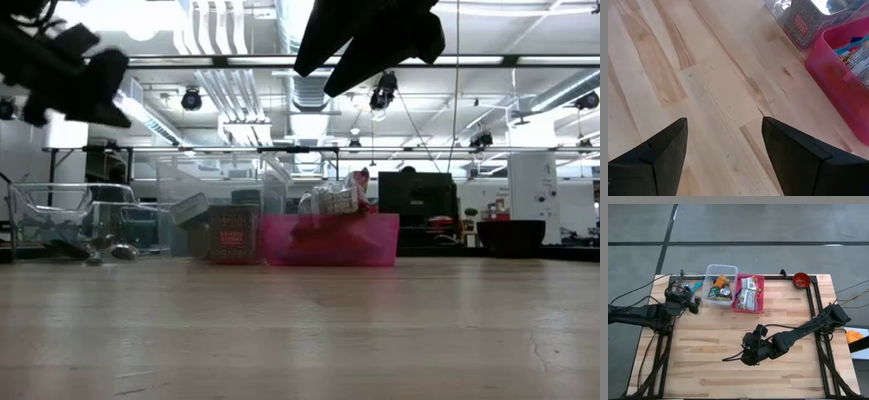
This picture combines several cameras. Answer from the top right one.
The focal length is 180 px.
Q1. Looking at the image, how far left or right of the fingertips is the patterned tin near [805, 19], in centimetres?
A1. Best guess: 14.2 centimetres right.

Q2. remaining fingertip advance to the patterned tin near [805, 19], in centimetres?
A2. It's 22.2 centimetres.

